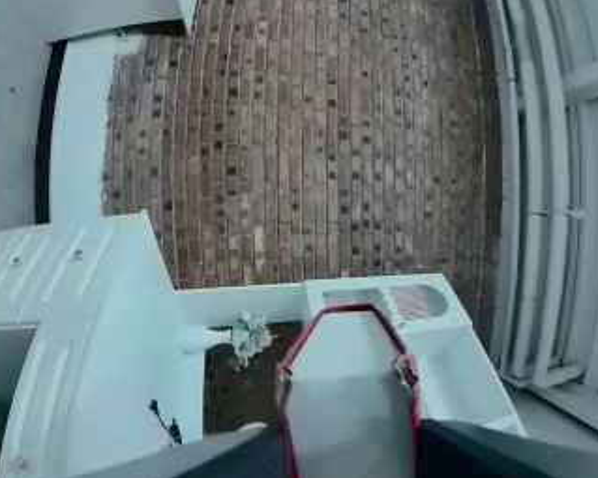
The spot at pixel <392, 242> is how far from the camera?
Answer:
1.43 m or so.
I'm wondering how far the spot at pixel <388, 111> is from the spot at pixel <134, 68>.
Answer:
Looks like 1.31 m.
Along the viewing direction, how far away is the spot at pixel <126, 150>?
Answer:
I'd estimate 1.30 m.
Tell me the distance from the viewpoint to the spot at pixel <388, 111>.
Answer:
The depth is 1.41 m.
